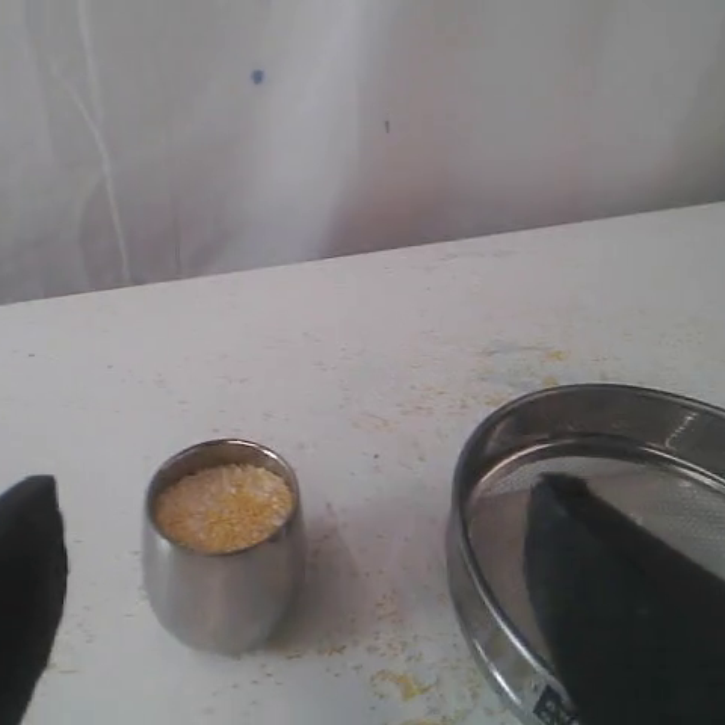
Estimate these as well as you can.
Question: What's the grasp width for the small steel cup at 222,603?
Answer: Looks like 2.8 inches.

